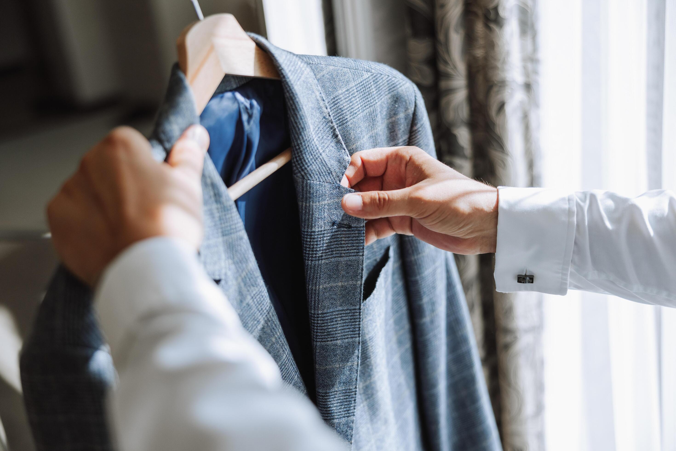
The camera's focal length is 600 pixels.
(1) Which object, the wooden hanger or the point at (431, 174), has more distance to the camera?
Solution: point at (431, 174)
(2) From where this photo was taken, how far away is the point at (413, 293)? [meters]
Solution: 1.031
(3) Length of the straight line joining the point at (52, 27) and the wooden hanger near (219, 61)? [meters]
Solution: 0.221
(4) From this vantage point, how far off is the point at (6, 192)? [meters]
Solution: 0.697
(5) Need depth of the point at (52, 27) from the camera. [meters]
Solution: 0.732
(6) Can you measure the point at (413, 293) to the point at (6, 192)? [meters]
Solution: 0.631
